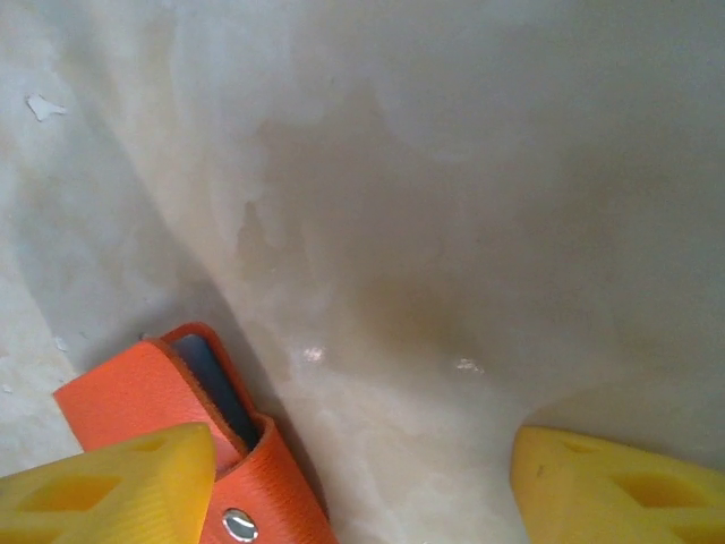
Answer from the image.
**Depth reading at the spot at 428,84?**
7.6 centimetres

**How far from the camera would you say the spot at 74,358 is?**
15.1 centimetres

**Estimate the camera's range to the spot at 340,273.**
9.5 centimetres

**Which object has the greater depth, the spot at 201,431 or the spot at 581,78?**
The spot at 201,431

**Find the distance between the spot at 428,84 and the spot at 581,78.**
2.4 centimetres

